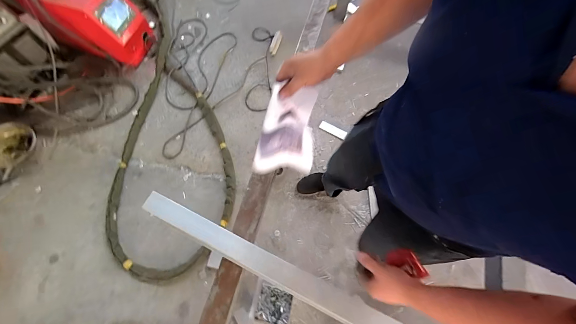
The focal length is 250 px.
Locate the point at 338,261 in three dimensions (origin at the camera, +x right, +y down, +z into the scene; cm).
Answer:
(24.7, 48.8, 123.7)

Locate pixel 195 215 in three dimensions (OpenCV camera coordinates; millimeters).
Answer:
(-288, 168, 785)

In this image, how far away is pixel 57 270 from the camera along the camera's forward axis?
124.4 centimetres

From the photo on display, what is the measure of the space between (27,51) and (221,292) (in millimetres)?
1641

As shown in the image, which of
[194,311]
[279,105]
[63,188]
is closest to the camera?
[279,105]

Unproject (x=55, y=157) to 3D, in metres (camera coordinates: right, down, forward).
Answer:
(-1.308, -0.024, 1.404)

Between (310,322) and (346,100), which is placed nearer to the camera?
(310,322)

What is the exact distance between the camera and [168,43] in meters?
1.641

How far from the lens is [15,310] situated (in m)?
1.127

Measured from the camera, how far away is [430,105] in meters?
0.313

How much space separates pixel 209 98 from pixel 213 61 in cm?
35.7

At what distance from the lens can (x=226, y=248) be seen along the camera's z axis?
0.752 metres

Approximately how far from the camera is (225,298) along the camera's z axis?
0.780 metres

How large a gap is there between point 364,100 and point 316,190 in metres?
0.656

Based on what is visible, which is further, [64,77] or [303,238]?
[64,77]

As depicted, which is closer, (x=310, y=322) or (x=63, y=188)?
(x=310, y=322)

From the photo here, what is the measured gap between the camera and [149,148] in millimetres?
1427

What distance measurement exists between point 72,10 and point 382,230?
178.9cm

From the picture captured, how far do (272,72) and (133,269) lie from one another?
1.329 metres

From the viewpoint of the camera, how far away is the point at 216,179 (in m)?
1.375

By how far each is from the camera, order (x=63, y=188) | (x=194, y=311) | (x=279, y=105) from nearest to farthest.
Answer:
(x=279, y=105), (x=194, y=311), (x=63, y=188)

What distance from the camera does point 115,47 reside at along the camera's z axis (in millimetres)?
1529

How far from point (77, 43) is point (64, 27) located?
10.2 centimetres
